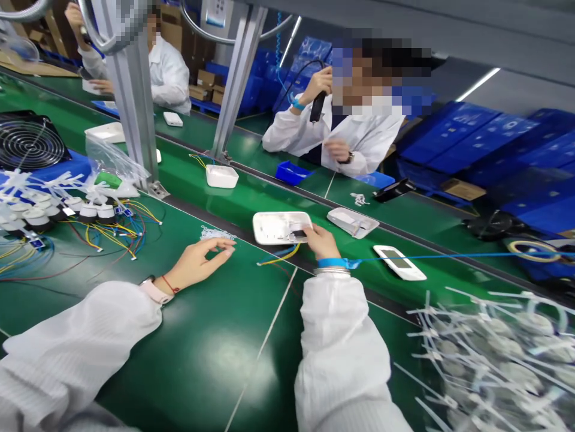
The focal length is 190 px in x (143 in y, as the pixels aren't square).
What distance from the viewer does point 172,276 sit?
0.242m

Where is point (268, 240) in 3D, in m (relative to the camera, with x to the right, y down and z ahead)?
(-0.042, 0.069, 0.412)

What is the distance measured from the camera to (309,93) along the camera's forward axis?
0.687m

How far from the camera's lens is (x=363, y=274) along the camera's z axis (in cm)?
53.9

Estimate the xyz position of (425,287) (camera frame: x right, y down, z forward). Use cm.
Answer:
(32.3, 23.4, 58.0)

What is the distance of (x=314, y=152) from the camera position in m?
0.953

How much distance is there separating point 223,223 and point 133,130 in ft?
1.016

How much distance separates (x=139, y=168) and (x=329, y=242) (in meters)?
0.447

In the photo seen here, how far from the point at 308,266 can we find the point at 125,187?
49.3 centimetres

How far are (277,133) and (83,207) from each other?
2.470ft

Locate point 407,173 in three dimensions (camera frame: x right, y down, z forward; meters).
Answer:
(2.596, -1.299, 5.262)

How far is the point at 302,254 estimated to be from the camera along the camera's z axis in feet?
1.487

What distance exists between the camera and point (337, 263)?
38.3cm

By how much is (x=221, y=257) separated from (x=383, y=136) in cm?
90.7

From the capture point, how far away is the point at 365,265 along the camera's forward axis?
0.566 meters

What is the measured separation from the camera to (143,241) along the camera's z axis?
31.4 centimetres

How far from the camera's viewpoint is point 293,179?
70.1cm

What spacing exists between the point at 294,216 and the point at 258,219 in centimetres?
8.9
